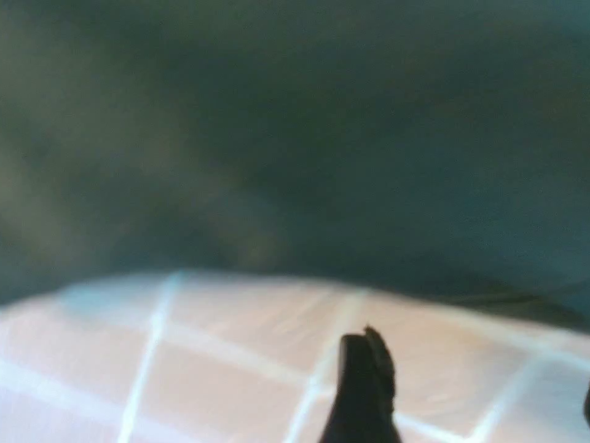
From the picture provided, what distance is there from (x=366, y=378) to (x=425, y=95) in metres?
0.064

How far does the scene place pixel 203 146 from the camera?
0.451ft

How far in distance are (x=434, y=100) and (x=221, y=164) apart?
0.172 feet

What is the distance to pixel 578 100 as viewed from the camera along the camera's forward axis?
0.389ft

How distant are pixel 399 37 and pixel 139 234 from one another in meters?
0.083

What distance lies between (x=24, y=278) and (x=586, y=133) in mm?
153

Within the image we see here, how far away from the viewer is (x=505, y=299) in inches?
5.48

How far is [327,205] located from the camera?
13.8 centimetres

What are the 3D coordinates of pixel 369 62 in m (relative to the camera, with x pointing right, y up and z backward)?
(0.016, 0.035, -0.124)

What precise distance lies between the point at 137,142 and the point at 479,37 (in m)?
0.083

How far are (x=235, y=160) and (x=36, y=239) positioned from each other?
6.6cm

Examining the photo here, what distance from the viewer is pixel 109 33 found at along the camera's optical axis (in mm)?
132

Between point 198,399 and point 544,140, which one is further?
point 198,399

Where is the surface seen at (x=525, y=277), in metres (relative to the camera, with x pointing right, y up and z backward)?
(0.055, -0.014, -0.136)

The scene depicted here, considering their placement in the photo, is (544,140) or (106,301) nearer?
(544,140)

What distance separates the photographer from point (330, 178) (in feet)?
0.442

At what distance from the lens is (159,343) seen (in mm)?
165

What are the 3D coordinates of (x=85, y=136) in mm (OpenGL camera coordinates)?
(-54, 22, -143)

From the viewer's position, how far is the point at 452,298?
5.58 inches

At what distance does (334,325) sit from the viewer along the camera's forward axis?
152 millimetres
